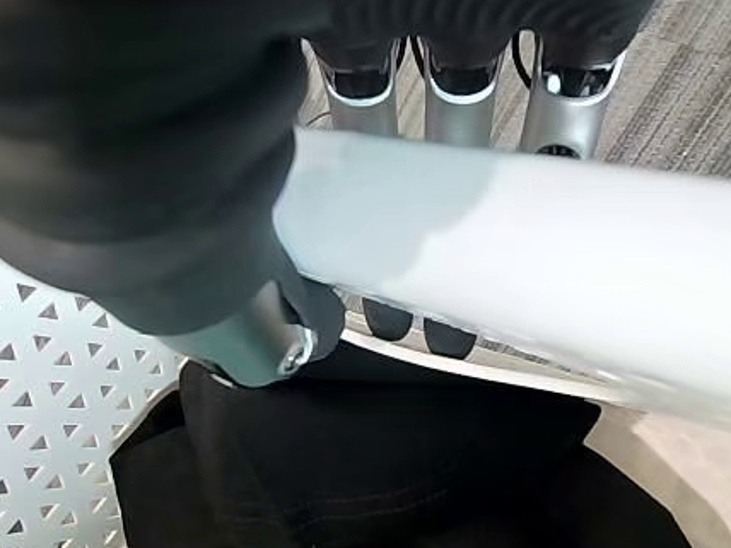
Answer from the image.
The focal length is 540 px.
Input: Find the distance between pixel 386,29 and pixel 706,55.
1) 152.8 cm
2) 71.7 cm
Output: 2
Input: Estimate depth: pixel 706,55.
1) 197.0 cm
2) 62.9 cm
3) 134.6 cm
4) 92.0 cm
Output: 2
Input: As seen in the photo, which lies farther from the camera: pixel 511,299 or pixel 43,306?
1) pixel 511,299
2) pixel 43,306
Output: 2
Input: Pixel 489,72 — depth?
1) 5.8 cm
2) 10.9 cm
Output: 2
